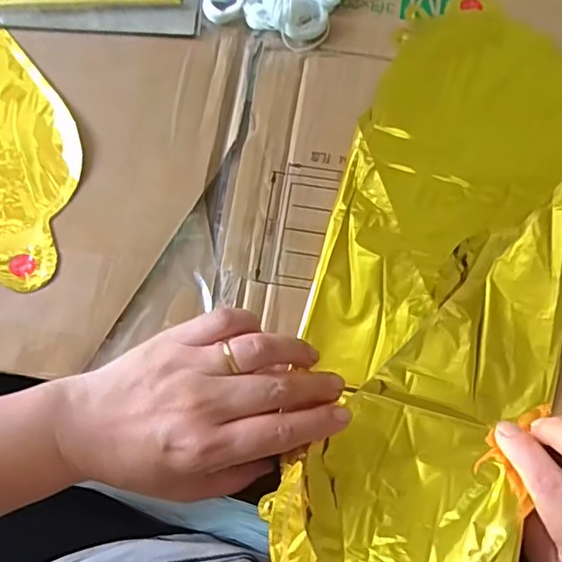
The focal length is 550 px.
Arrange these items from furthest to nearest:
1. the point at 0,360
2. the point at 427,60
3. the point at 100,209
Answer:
the point at 427,60, the point at 100,209, the point at 0,360

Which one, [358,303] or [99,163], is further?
[99,163]

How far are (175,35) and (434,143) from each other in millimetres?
190

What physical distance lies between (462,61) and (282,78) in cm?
12.0

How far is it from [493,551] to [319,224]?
206 mm

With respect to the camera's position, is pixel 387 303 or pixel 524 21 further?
pixel 524 21

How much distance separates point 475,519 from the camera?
10.68 inches

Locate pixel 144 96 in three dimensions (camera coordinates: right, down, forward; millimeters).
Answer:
(-91, -120, 378)

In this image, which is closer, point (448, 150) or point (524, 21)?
point (448, 150)

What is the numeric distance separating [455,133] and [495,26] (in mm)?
88

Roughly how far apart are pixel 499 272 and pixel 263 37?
22.4 cm

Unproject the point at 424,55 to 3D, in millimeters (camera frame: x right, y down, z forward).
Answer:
(95, -147, 383)

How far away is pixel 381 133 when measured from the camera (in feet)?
1.186

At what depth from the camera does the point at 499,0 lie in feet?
1.339

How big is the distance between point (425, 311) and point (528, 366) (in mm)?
66

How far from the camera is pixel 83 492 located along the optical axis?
0.454m

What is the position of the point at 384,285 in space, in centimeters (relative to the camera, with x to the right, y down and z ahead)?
(6.2, 0.5, 32.8)

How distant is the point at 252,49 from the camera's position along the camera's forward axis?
393mm

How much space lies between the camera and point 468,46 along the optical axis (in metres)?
0.387

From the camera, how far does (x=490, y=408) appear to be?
0.306 metres

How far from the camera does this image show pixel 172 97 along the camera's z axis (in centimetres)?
37.8

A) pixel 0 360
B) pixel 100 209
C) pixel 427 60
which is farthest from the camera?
pixel 427 60

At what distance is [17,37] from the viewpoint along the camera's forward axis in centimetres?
39.0
